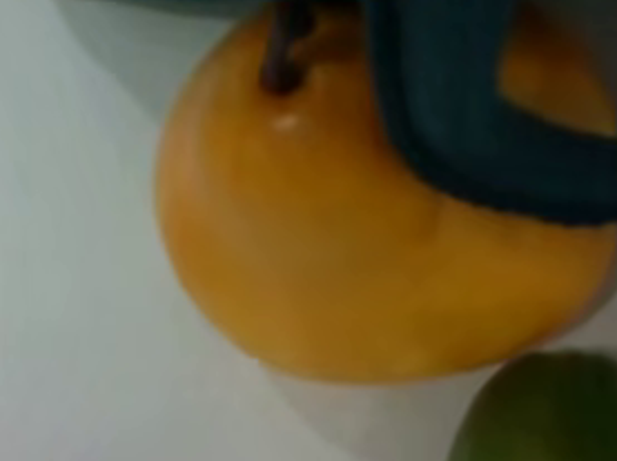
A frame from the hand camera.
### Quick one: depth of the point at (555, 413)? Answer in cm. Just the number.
22.5

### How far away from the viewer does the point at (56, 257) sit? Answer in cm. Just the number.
28.5

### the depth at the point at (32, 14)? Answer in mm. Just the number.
292

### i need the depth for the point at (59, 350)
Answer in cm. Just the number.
28.2

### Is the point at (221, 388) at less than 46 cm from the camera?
Yes

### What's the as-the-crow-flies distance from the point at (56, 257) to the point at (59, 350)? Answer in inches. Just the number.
0.8

